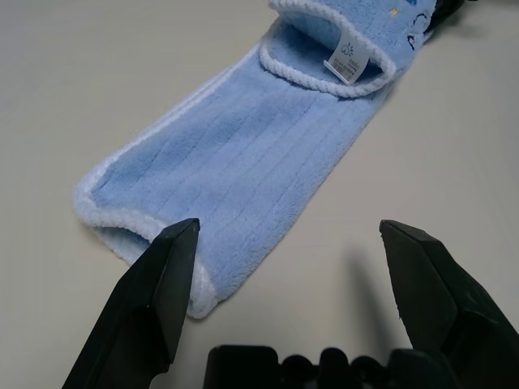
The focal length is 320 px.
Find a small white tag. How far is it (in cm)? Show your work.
Position in the image: (348, 61)
Edges: (338, 76), (357, 41)
Size in the image = √((357 − 338)² + (76 − 41)²) = 40 px
Real size ≈ 1.9 cm
Depth = focal length × real size / size in the image = 320 × 1.9 / 40 = 15.2 cm
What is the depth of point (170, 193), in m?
0.130
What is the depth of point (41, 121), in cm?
16.7
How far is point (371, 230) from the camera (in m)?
0.142
